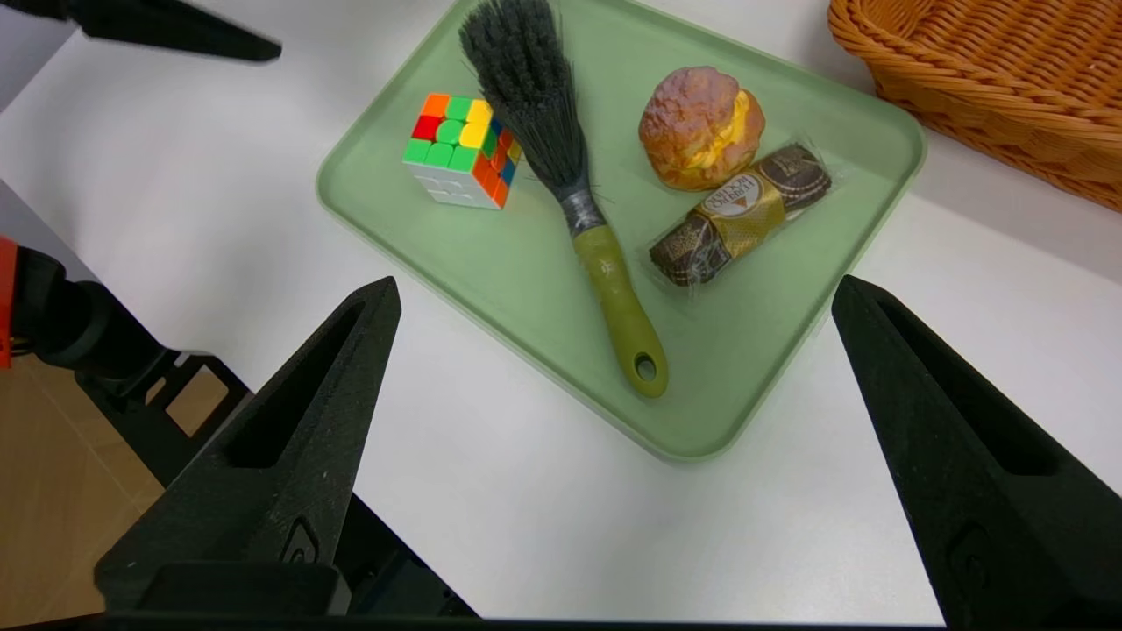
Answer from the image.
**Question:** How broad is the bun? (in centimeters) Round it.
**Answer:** 7 centimeters

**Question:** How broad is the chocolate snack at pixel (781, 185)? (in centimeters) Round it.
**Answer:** 4 centimeters

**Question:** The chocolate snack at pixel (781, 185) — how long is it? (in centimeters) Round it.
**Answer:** 11 centimeters

